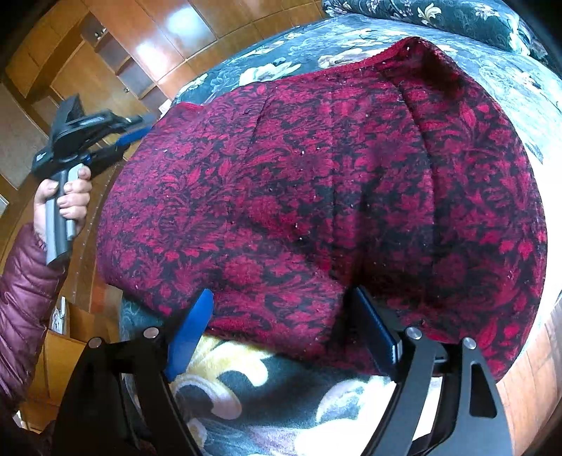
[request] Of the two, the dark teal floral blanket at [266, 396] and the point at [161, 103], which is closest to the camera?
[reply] The dark teal floral blanket at [266, 396] is nearer.
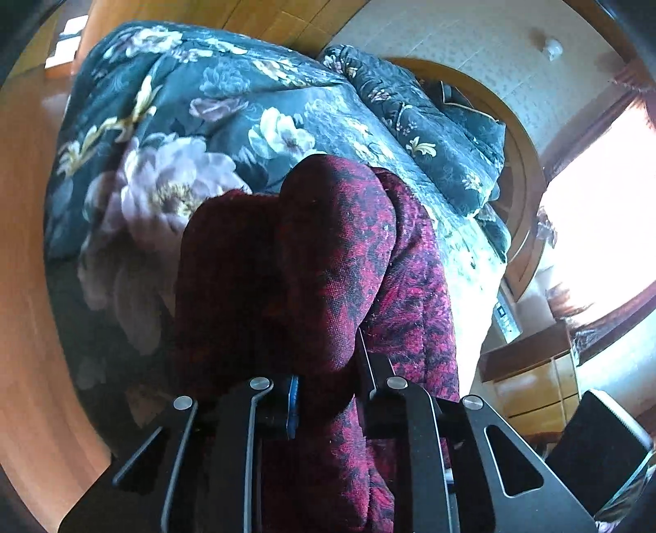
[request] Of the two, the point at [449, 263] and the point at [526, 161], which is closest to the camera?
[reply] The point at [449, 263] is nearer.
